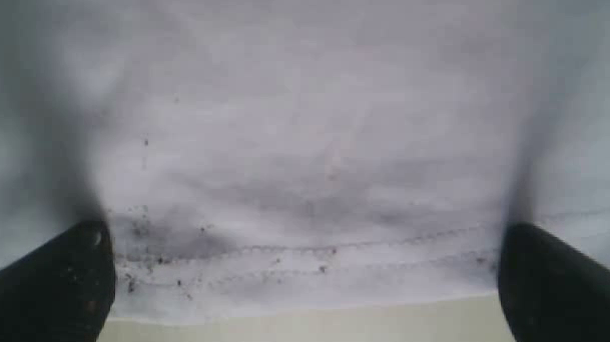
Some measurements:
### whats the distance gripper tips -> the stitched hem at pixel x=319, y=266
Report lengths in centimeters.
0.6 cm

